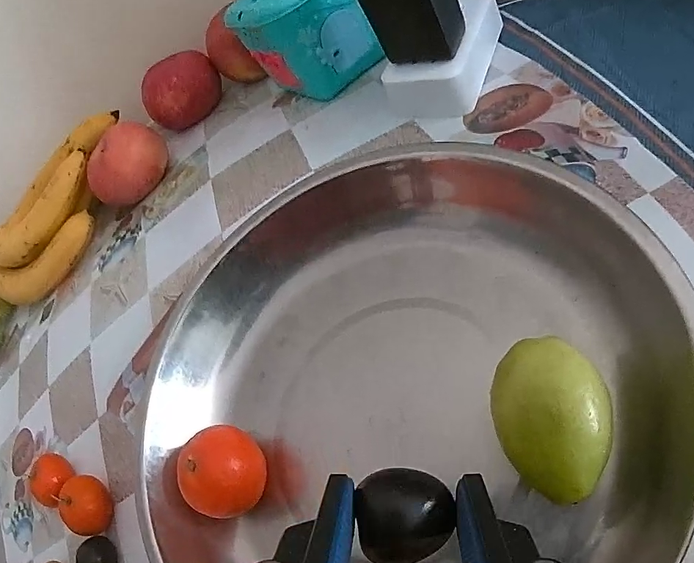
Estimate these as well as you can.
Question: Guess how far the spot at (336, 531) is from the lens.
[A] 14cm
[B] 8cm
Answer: [B] 8cm

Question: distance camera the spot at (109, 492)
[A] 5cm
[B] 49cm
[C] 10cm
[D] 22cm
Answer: [D] 22cm

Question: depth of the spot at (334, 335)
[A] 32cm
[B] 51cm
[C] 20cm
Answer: [C] 20cm

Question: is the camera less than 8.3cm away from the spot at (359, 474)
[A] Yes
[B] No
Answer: [B] No

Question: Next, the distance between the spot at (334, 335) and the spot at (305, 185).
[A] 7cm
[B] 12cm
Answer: [A] 7cm

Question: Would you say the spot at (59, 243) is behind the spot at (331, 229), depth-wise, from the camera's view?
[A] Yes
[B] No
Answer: [A] Yes

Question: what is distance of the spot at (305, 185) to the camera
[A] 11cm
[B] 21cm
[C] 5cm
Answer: [B] 21cm

